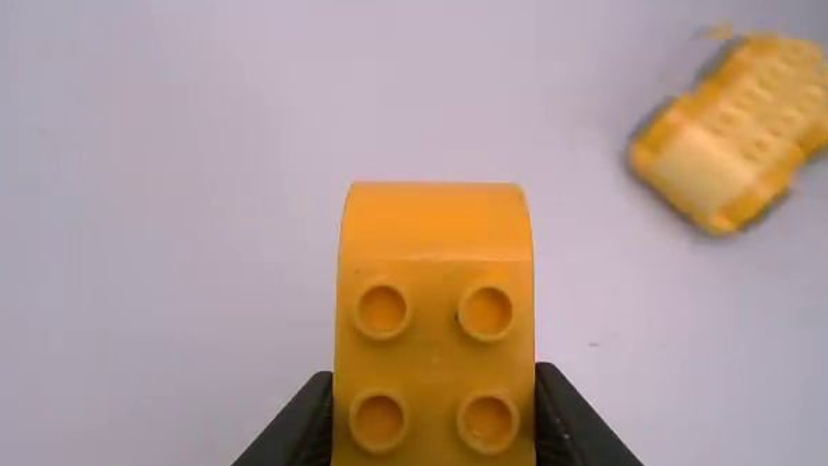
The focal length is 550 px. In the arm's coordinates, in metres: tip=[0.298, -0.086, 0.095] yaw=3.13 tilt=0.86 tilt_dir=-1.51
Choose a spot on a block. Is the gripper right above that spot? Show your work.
Block: at (434, 328)
Where the gripper would land: (435, 398)
Error right in the image ~ 0.001 m
Error up in the image ~ 0.009 m
Image right, in the arm's axes = (cos(yaw), sin(yaw)) = (cos(3.13), sin(3.13)) = (-1.000, 0.012)
Image up, in the arm's axes = (-sin(yaw), cos(yaw)) = (-0.012, -1.000)
Move = error right * image right + error up * image up = 0.001 * (-1.000, 0.012) + 0.009 * (-0.012, -1.000) = (-0.001, -0.009) m
Target = tip + move = (0.298, -0.086) + (-0.001, -0.009) = (0.297, -0.095) m
Distance to move = sqrt((-0.001)**2 + (-0.009)**2) = 0.009 m
Lined up (within 0.02 m)? 0.009 < 0.02, so yes
